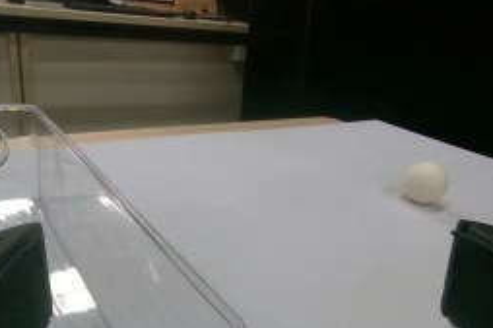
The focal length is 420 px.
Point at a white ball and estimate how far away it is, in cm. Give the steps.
Position in the image: (426, 177)
Edge pixels: (426, 162), (426, 202)
Size in pixels = 202 - 162 = 40 px
True size ≈ 3.8 cm
Distance = focal length · true size / size in pixels = 420 · 3.8 / 40 = 39.9 cm
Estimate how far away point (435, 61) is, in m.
1.00
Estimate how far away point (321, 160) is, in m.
0.49
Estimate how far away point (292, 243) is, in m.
0.31
